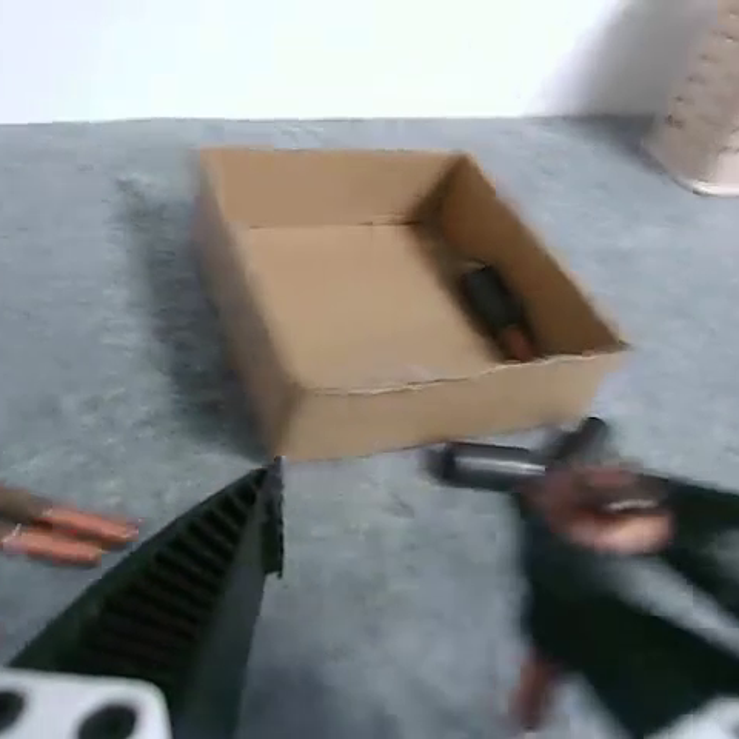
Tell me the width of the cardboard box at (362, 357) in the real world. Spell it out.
fourteen centimetres
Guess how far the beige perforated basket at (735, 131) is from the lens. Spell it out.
forty-one centimetres
